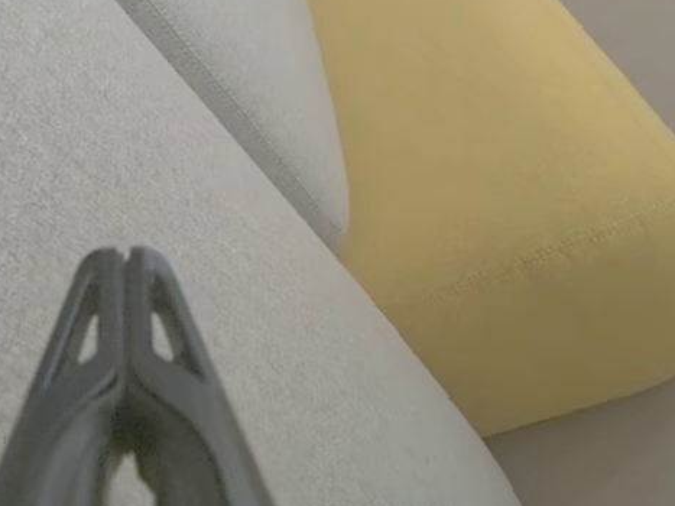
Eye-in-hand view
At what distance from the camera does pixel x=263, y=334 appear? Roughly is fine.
Somewhere near 36 cm.
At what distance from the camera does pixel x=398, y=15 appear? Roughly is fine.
Somewhere near 120 cm.
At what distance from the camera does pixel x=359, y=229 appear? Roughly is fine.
Somewhere near 92 cm.
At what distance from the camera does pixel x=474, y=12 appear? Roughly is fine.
Somewhere near 111 cm.
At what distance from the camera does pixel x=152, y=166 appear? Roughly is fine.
Somewhere near 33 cm.
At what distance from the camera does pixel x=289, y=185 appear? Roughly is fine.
Somewhere near 76 cm.
